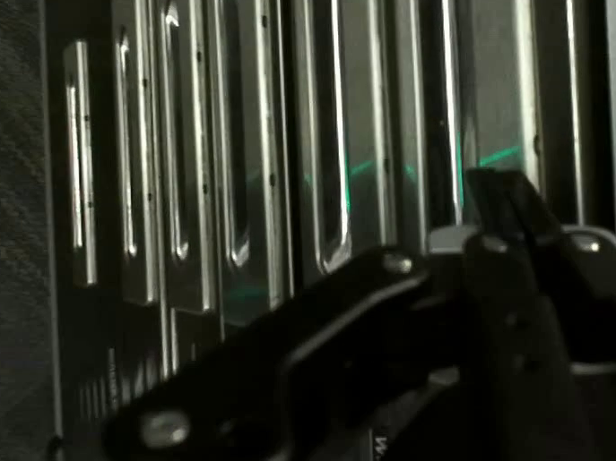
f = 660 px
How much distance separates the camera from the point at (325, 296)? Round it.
About 11 cm from the camera.
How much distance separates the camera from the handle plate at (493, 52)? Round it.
About 16 cm from the camera.
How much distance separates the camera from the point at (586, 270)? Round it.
About 11 cm from the camera.
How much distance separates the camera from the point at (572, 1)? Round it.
About 15 cm from the camera.
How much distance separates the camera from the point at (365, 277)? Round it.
About 11 cm from the camera.
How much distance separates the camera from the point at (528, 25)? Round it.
About 15 cm from the camera.
